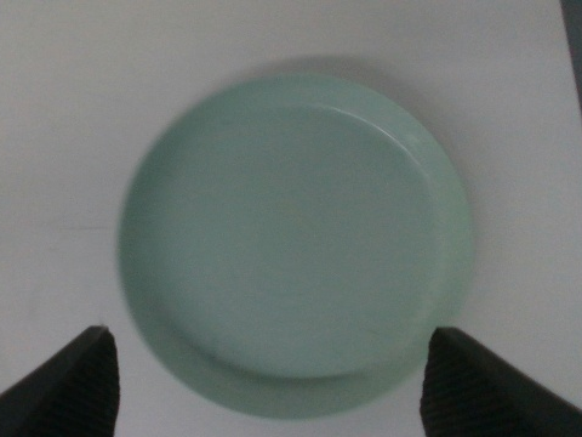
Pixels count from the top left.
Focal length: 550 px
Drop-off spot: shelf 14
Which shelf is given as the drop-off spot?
Shelf 14
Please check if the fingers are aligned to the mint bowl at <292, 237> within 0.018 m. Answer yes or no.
No
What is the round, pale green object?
It is a shallow plate with a raised rim.
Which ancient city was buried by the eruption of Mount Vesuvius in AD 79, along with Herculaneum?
Pompeii
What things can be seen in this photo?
A plate, a pale surface and two dark gripper fingers
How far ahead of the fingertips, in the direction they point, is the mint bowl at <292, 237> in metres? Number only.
0.177
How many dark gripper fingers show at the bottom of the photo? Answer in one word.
Two
